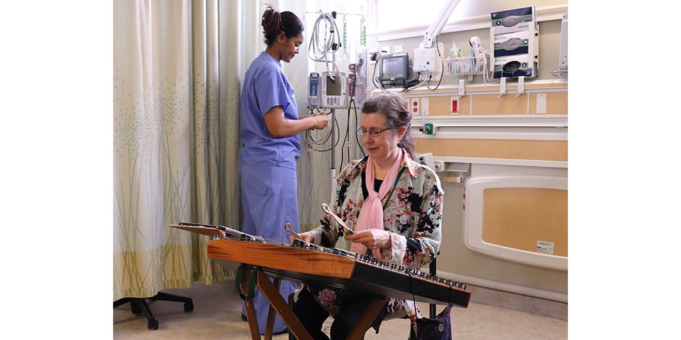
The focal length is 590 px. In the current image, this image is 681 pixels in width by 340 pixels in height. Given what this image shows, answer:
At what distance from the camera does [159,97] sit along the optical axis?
9.95ft

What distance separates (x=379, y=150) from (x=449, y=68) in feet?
5.77

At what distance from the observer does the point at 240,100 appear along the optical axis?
10.9 ft

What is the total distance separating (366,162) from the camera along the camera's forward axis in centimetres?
222

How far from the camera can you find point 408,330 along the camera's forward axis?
313 cm

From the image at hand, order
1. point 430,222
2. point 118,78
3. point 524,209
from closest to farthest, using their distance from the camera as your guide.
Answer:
1. point 430,222
2. point 118,78
3. point 524,209

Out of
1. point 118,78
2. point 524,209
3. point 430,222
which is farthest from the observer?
point 524,209

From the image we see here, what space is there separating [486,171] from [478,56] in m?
0.69

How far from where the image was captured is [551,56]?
3361mm

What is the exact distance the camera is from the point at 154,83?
9.87 feet

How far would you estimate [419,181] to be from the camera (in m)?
2.08

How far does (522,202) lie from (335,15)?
1.62 meters

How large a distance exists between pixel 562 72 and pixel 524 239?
38.2 inches

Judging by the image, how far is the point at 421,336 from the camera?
72.9 inches

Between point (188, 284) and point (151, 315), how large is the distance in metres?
0.24

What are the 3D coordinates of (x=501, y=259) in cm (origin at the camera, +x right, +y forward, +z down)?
(98, 357, 54)

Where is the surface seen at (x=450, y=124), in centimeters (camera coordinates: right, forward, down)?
(69, 369, -28)

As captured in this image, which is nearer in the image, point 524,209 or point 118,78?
point 118,78

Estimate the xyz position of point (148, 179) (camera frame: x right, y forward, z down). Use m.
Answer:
(-0.96, 2.94, 0.05)

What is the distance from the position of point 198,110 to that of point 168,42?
0.38m

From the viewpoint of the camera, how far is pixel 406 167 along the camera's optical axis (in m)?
2.09

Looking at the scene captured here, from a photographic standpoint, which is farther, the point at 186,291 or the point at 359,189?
the point at 186,291

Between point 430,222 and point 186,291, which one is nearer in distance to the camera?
point 430,222
